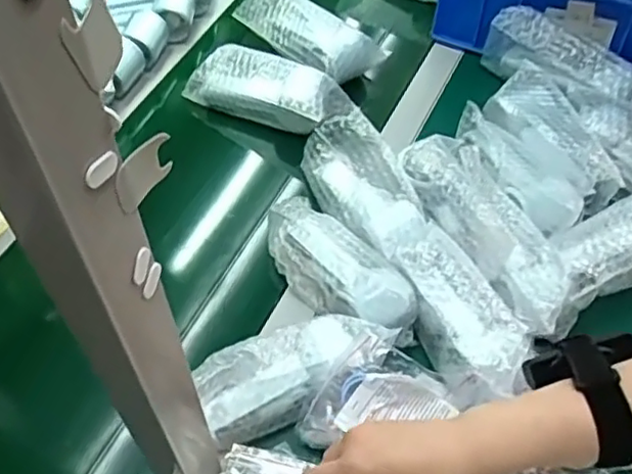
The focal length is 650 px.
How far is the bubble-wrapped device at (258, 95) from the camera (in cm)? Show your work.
Opposite edges: (196, 68), (348, 113)
Real size ≈ 19.7 cm
Size in pixels = √((348 − 196)² + (113 − 68)²) = 159 px
Depth = focal length × real size / size in pixels = 650 × 19.7 / 159 = 80.5 cm
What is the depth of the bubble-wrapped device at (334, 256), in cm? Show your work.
Opposite edges: (269, 213), (411, 325)
Real size ≈ 17.8 cm
Size in pixels = √((411 − 269)² + (325 − 213)²) = 181 px
Depth = focal length × real size / size in pixels = 650 × 17.8 / 181 = 63.9 cm
